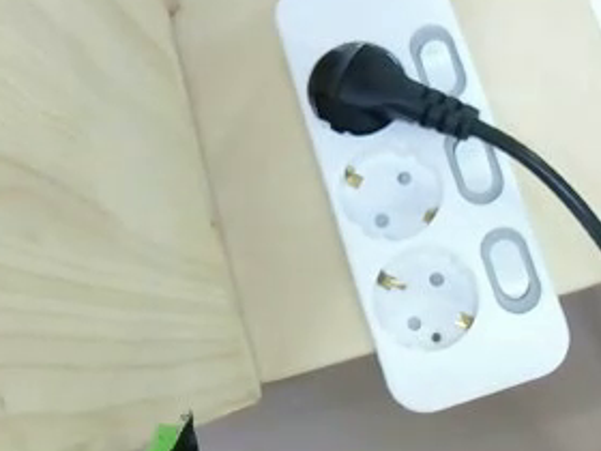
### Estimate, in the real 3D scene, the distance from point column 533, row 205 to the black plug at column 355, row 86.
Somewhere around 3.7 inches.

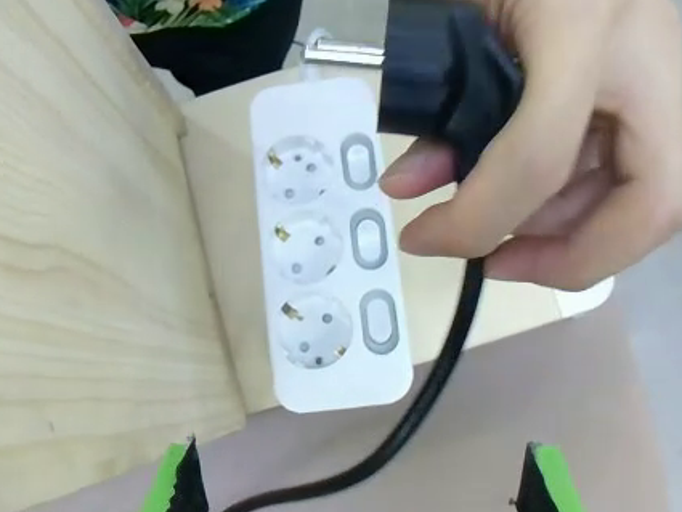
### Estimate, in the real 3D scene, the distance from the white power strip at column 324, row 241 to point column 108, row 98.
Somewhere around 5.1 inches.

